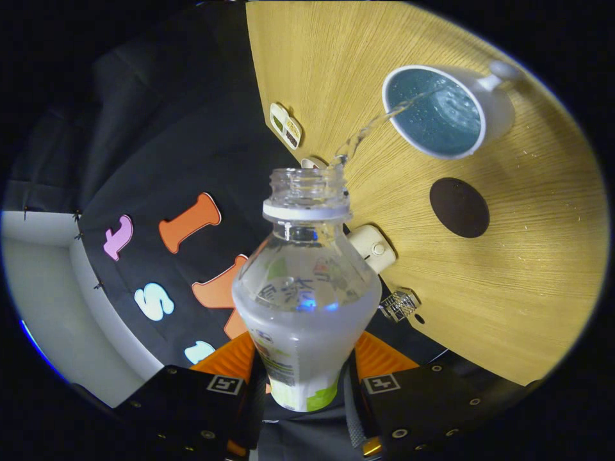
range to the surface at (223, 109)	78.1 centimetres
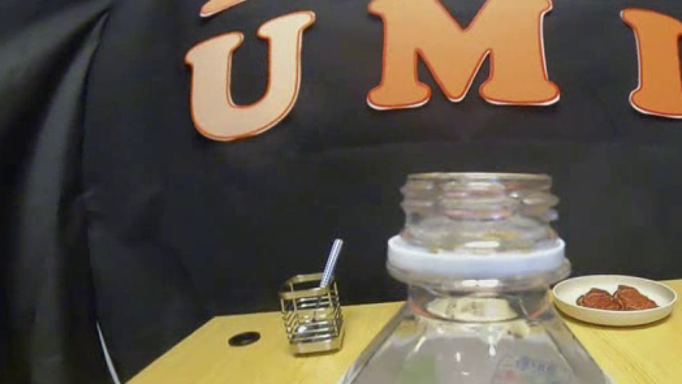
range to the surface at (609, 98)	69.9 centimetres
